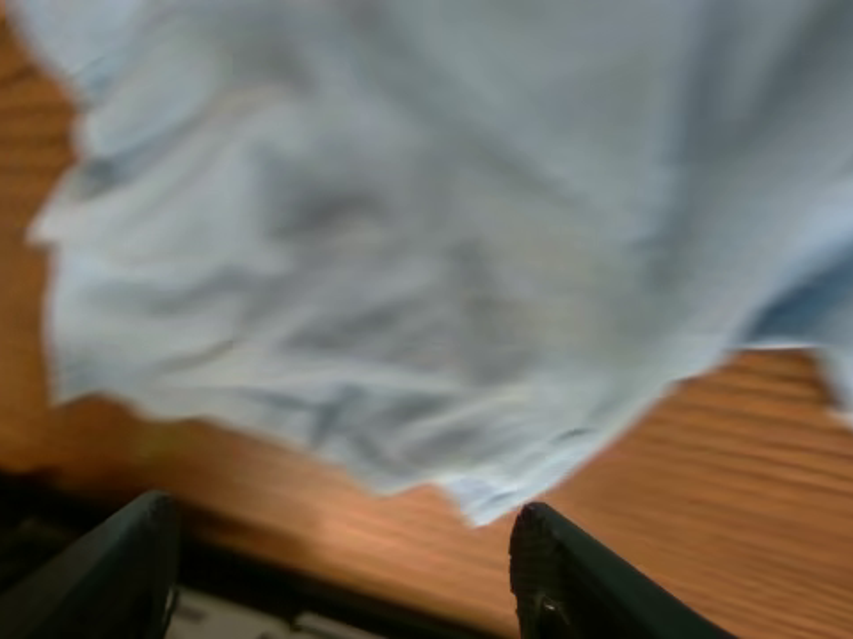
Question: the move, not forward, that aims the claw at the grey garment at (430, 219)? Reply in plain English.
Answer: Correction is 2.4 centimeters right and 2.6 centimeters up.

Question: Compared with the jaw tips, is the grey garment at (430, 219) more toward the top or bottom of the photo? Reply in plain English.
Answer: The grey garment at (430, 219) is nearer the top of the photo than the jaw tips.

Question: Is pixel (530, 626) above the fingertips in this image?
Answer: No.

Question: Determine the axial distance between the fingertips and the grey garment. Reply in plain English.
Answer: 9.1 centimeters forward.

